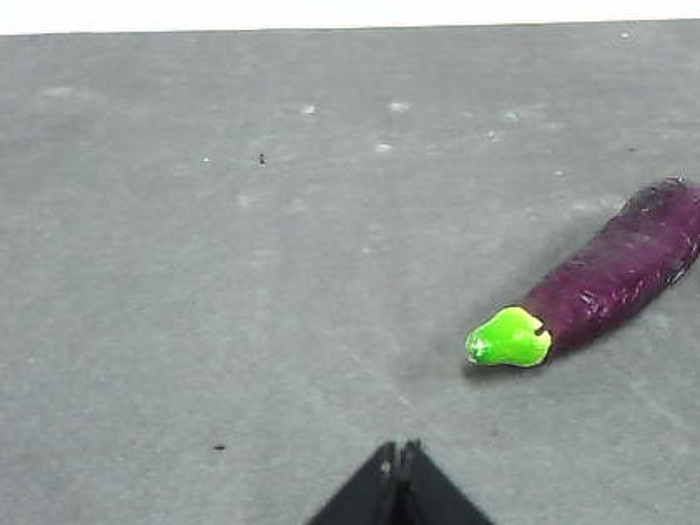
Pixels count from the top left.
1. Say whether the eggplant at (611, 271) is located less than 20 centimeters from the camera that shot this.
No.
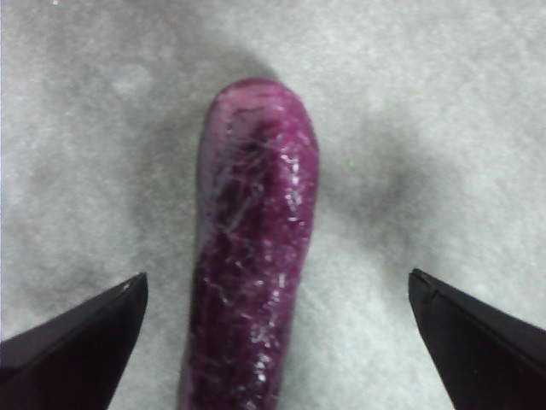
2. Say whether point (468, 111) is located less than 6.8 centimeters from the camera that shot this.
No.
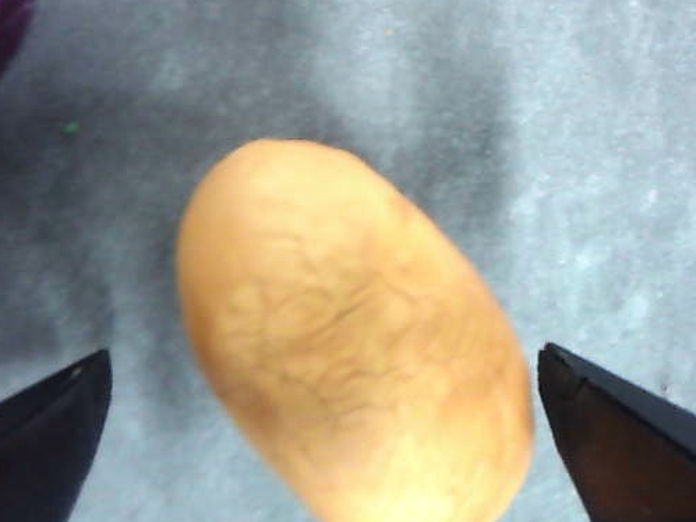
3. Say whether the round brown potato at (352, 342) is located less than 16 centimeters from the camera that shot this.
Yes.
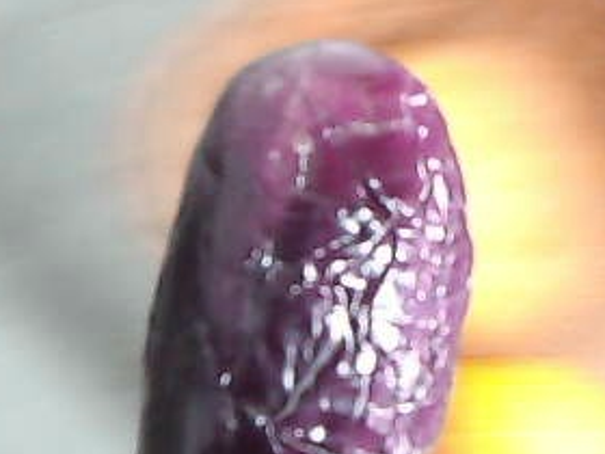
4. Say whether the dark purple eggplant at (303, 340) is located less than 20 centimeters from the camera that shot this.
Yes.
